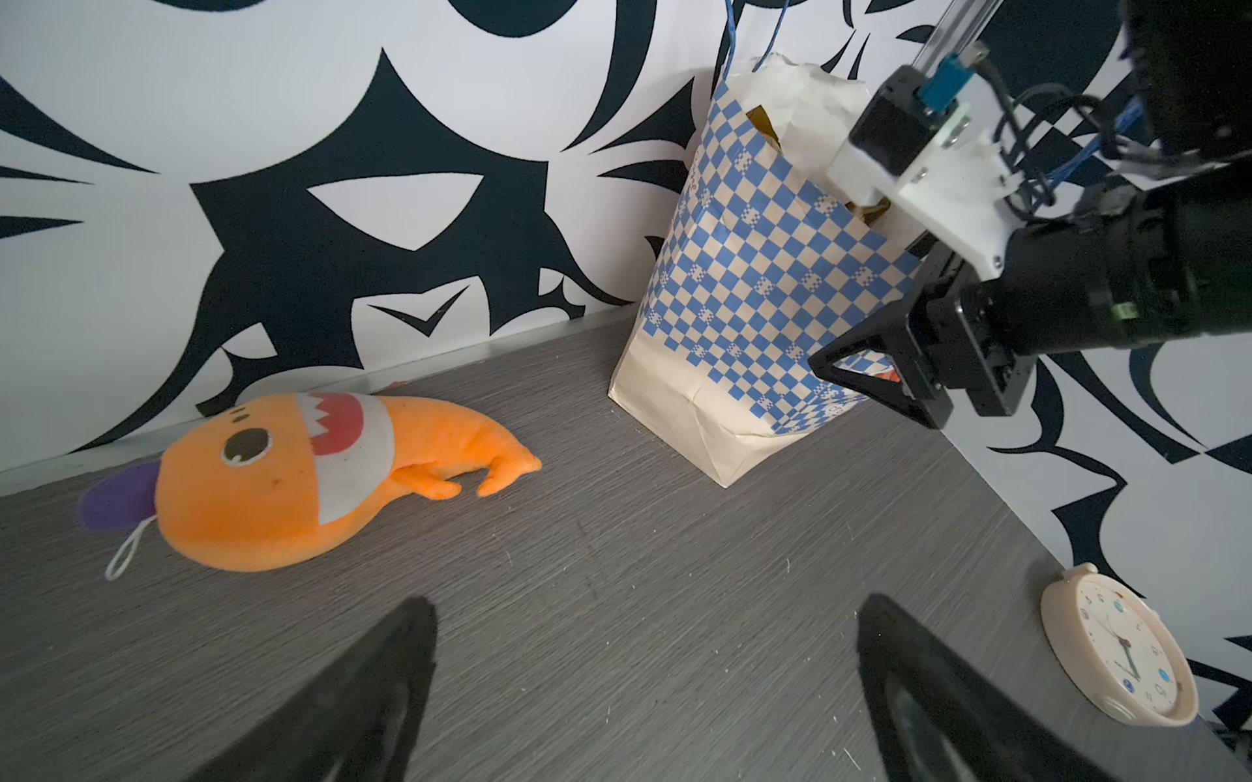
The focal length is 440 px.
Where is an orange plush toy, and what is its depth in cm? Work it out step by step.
Location: (284, 474)
Edge pixels: (277, 396), (331, 547)
Span in pixels = sqrt((331 - 277)**2 + (547 - 396)**2) = 160 px
True span ~ 9.7 cm
Distance from the camera = focal length * true span / span in pixels = 440 * 9.7 / 160 = 26.7 cm
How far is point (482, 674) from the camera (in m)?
0.307
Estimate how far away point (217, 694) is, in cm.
26.6
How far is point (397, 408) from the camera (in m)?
0.325
